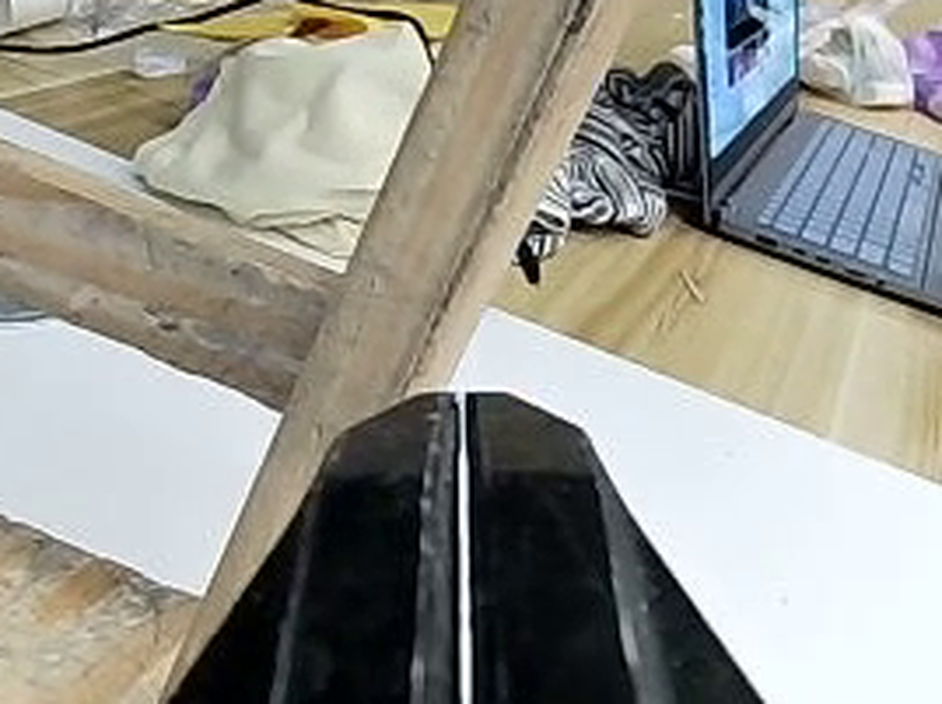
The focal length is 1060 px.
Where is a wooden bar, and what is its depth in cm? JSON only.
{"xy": [131, 267], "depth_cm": 16.6}
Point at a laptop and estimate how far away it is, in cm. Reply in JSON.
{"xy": [908, 222], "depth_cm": 65.3}
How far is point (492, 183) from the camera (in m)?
0.13
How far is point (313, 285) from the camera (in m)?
0.16
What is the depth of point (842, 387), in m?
0.47
